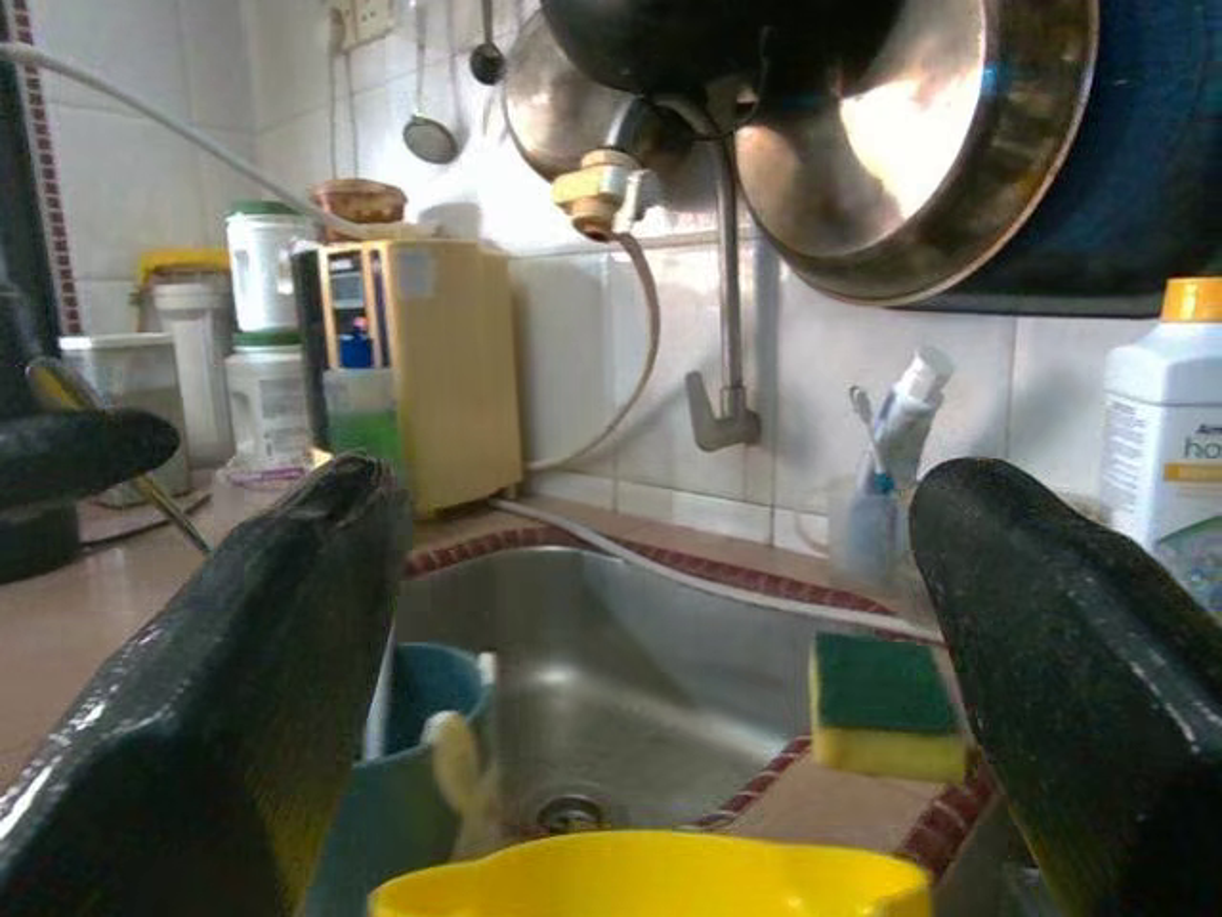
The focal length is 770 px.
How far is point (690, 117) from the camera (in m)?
0.59
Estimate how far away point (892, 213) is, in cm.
50.1
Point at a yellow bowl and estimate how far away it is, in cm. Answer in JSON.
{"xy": [650, 879], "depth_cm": 23.7}
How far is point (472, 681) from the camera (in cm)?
28.9
